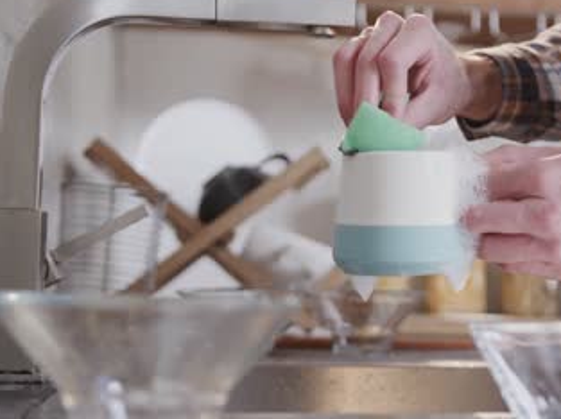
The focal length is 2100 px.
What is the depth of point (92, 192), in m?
2.55
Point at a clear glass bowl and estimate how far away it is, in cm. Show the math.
Position in the image: (364, 319)
Edges: (325, 324), (418, 305)
Apparent size = sqrt((418 - 325)**2 + (324 - 305)**2) = 95 px
Physical size ~ 12.0 cm
Distance = focal length * physical size / apparent size = 2100 * 12.0 / 95 = 265.3 cm
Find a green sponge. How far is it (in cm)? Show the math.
Position in the image: (379, 133)
Edges: (346, 131), (423, 138)
Apparent size = sqrt((423 - 346)**2 + (138 - 131)**2) = 77 px
Physical size ~ 6.0 cm
Distance = focal length * physical size / apparent size = 2100 * 6.0 / 77 = 163.6 cm
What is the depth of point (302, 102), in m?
3.47
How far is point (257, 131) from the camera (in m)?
3.44
